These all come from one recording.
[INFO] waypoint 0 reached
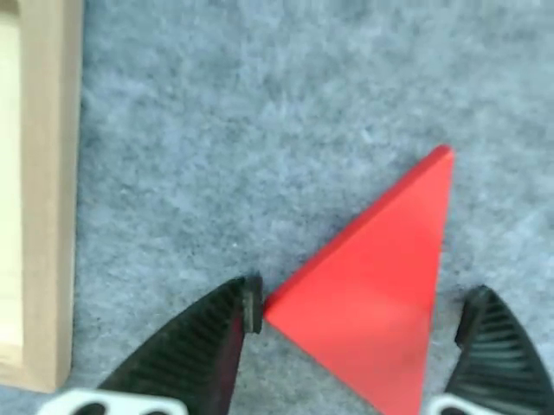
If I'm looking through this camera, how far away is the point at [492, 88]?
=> Around 3.9 inches
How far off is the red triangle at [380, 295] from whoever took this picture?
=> Around 4.5 inches
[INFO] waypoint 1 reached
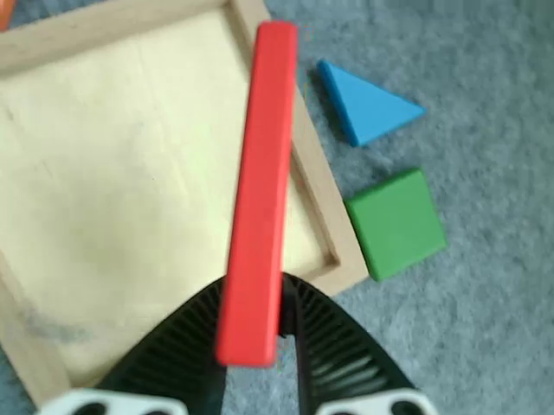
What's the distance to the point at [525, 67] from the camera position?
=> Around 7.1 inches
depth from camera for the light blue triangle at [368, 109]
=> Around 5.9 inches
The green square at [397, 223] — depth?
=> Around 6.2 inches
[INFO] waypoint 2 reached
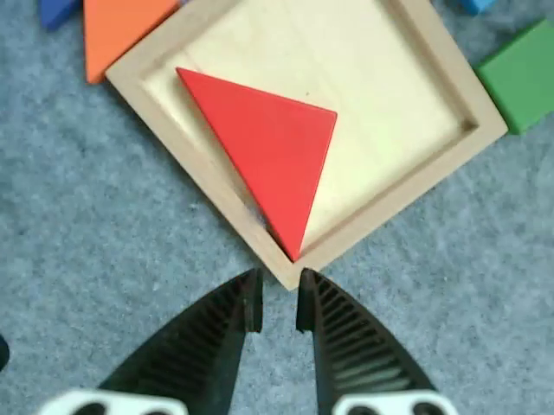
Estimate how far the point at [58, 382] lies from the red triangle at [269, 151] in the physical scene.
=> Around 5.9 inches
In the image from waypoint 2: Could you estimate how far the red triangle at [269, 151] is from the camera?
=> Around 6.3 inches
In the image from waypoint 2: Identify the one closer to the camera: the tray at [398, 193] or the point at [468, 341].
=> The tray at [398, 193]
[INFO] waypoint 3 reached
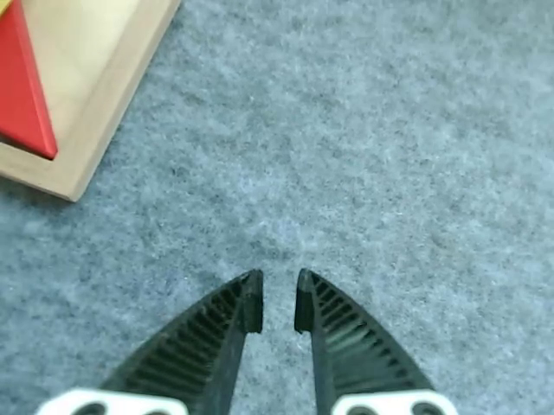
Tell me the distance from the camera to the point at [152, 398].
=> Around 2.9 inches
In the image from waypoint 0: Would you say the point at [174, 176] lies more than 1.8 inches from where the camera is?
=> Yes
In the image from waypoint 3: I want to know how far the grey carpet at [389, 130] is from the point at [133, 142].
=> Around 4.1 inches
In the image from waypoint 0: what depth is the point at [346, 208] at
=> Around 4.3 inches
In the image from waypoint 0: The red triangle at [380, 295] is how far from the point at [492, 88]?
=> Around 2.5 inches
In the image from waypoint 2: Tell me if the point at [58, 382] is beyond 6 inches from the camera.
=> Yes
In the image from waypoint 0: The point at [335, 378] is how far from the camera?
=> Around 5.1 inches
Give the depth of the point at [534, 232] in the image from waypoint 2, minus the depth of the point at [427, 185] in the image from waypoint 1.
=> 1.0 inches
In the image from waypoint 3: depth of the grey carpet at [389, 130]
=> Around 6.6 inches
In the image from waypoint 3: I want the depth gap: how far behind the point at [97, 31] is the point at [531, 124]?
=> Around 1.3 inches
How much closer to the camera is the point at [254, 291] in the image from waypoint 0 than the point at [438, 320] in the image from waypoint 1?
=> 2.7 inches
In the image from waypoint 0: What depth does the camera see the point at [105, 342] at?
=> Around 5.0 inches
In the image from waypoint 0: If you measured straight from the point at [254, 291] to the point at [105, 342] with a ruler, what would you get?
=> Around 2.2 inches
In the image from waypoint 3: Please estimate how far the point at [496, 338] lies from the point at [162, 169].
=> Around 5.8 inches
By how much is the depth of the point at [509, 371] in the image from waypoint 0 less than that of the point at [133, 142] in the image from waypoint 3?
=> 2.6 inches
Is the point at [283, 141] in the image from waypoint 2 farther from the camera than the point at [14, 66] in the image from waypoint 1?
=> Yes
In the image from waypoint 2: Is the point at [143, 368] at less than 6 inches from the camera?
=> Yes
